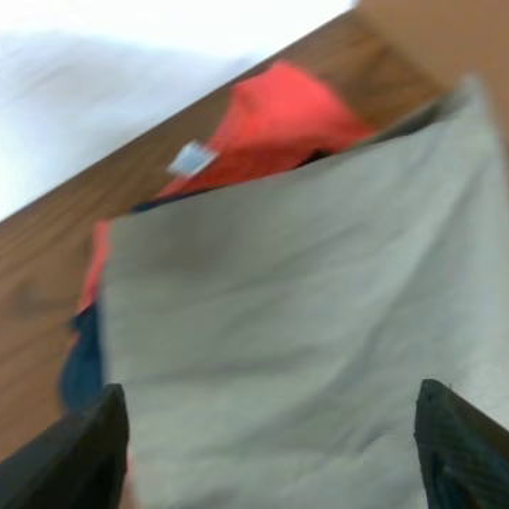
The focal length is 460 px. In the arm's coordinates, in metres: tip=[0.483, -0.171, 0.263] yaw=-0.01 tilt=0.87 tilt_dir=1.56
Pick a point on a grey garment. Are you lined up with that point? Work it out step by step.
Grey garment: at (316, 287)
Where the gripper would land if lowered vertically: (267, 452)
Error right in the image: about 0.032 m
Error up in the image: about 0.103 m
Image right, in the arm's axes = (cos(yaw), sin(yaw)) = (cos(-0.01), sin(-0.01)) = (1.000, -0.010)
Image up, in the arm's axes = (-sin(yaw), cos(yaw)) = (0.010, 1.000)
Move = error right * image right + error up * image up = 0.032 * (1.000, -0.010) + 0.103 * (0.010, 1.000) = (0.033, 0.103) m
New position = tip + move = (0.483, -0.171) + (0.033, 0.103) = (0.516, -0.068) m
Length of the move = sqrt(0.033^2 + 0.103^2) = 0.108 m
Lined up (within 0.02 m)? 0.108 >= 0.02, so no
